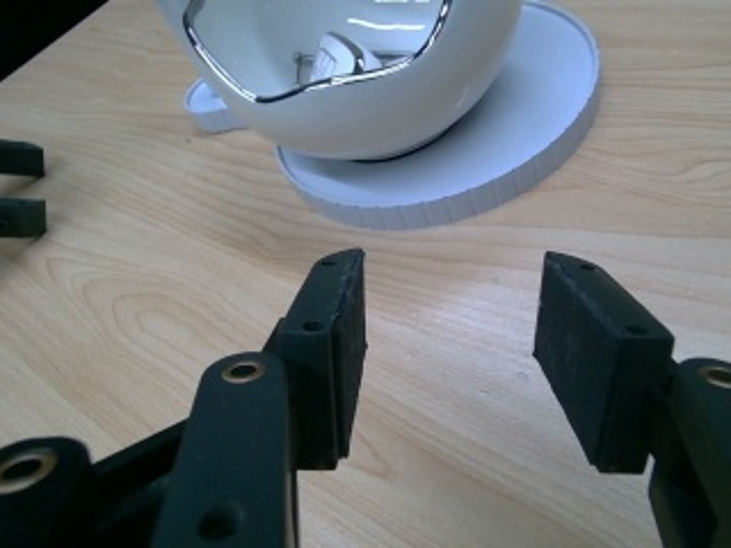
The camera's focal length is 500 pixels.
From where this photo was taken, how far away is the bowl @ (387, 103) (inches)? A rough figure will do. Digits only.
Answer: 7
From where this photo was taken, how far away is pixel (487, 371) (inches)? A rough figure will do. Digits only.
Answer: 7
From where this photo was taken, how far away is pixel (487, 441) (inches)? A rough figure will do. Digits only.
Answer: 6
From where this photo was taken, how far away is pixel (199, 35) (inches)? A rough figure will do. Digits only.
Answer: 8
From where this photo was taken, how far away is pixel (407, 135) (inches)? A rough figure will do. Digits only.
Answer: 8
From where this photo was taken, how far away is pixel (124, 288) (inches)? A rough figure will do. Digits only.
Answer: 10
